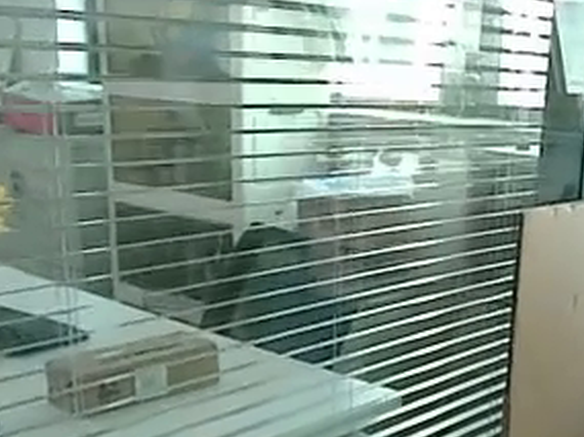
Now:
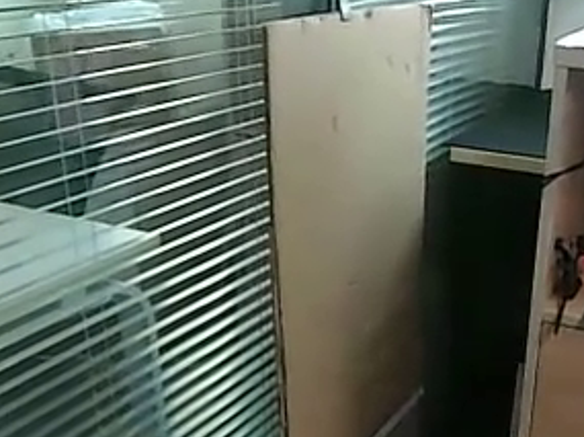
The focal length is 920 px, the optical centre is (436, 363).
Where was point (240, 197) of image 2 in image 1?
[478, 362]
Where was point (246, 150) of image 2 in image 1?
[490, 321]
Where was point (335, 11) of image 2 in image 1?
out of view
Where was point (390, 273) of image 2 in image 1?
out of view
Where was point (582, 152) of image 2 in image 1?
out of view
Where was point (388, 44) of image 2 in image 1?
out of view
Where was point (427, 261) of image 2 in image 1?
out of view
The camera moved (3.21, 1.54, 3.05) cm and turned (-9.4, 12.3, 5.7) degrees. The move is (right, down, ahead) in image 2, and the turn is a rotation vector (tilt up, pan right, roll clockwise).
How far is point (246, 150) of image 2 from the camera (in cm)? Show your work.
Same point in image 1: (490, 321)
Lens distortion: small
Without the rotation = (490, 321) rotated by (9.4, -12.3, -5.7) degrees = (278, 170)
Disparity in x = 278 - 246 = 32 px
Pixels from centre = 278 - 436 = -158 px
Depth = (focal length * move right - pixels from centre * move ahead) / disparity = (920 * 3.21 - (-158) * 3.05) / 32 = (2953.2 - (-481.9)) / 32 = 3435.1 / 32 = 107.3 cm
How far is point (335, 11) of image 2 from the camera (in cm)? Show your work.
Same point in image 1: out of view, so can't triangulate
Depth by eye ~ 119.4 cm
